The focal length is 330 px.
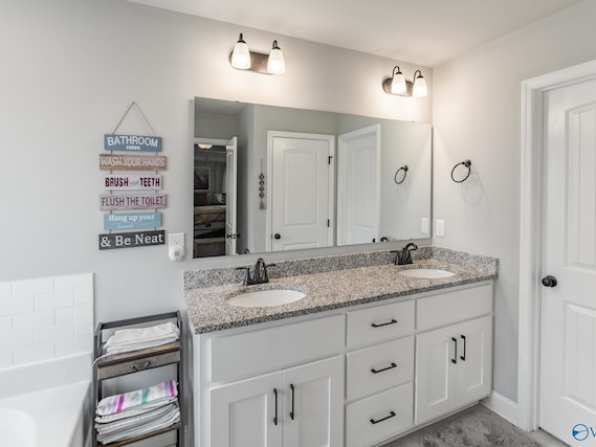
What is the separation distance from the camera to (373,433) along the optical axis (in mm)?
1723

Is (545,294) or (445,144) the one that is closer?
(545,294)

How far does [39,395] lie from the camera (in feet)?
5.01

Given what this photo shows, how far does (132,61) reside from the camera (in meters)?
1.69

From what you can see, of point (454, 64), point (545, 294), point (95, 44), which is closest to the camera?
point (95, 44)

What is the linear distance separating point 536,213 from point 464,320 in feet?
2.53

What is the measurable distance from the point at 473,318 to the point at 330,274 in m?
0.95

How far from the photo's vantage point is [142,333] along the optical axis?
1.58 metres

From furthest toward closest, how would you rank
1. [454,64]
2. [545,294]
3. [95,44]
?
1. [454,64]
2. [545,294]
3. [95,44]

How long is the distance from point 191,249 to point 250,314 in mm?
615

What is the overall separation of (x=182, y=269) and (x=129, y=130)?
775mm

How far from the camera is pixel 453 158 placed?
2405 millimetres

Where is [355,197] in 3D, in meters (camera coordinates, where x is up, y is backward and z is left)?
(0.18, -2.29, -0.40)

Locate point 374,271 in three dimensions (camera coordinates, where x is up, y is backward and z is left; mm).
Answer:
(-323, -2197, -512)

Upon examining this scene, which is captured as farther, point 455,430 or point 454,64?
point 454,64

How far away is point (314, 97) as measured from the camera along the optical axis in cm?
214

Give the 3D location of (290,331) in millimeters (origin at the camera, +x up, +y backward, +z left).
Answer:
(-490, -1496, 33)

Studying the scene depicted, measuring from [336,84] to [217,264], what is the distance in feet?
4.62

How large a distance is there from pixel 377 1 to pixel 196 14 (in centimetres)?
97

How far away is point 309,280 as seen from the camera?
6.52ft

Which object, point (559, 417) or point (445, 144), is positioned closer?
point (559, 417)

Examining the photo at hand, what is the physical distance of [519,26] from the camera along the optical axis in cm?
193

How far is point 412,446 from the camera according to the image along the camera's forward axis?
184 cm
